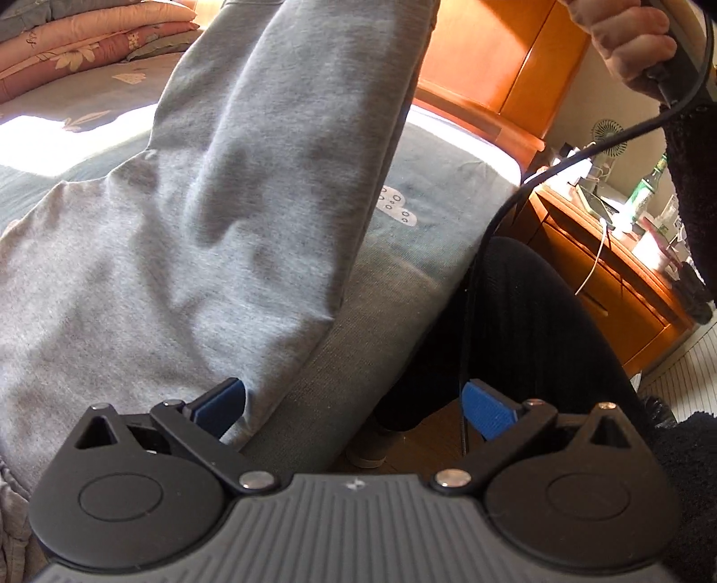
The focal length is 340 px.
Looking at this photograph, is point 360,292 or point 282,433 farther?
point 360,292

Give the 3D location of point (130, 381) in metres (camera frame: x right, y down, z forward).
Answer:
(-0.118, 0.042, 0.143)

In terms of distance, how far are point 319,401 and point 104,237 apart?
0.666ft

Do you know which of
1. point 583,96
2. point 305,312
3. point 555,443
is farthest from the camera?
point 583,96

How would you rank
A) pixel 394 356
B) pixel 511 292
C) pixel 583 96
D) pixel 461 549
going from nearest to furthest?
pixel 461 549 → pixel 394 356 → pixel 511 292 → pixel 583 96

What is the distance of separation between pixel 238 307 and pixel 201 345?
1.24 inches

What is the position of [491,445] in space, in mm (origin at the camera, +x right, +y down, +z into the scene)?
(33, 35, 71)

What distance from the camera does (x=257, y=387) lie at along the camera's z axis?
160 mm

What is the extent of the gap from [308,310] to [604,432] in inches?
6.11

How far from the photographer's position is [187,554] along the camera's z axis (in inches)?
1.43

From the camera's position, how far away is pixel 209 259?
0.203 meters

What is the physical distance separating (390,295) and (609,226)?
1.808ft

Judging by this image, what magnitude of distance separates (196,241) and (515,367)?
0.311m

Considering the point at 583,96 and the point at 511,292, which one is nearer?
the point at 511,292

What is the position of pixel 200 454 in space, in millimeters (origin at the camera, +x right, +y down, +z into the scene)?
(-36, 36, 66)

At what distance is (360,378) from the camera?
0.196 metres

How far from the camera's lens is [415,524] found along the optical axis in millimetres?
47

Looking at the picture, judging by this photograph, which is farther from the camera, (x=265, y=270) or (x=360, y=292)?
(x=360, y=292)

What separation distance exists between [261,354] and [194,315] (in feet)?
0.175

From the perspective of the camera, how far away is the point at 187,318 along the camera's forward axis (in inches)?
7.19

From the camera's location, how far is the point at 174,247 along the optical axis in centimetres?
20.9

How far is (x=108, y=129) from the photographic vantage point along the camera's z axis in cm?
31.1

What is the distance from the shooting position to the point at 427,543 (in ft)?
0.140
